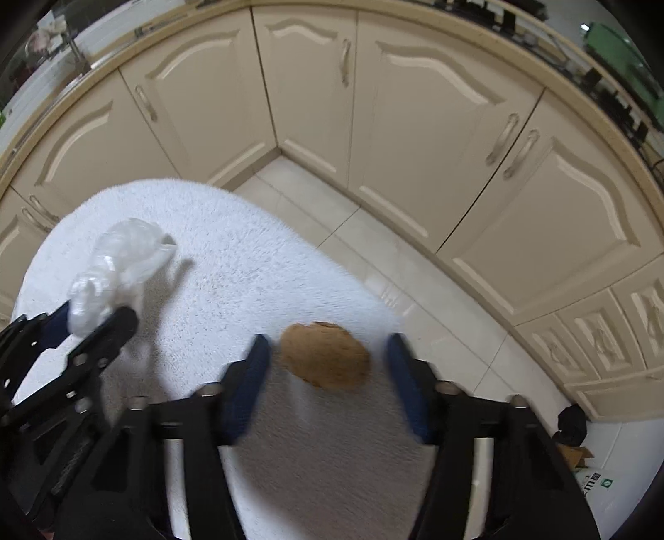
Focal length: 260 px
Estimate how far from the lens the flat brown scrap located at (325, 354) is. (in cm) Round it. Approx. 10 centimetres.
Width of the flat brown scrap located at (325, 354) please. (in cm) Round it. Approx. 4 centimetres.
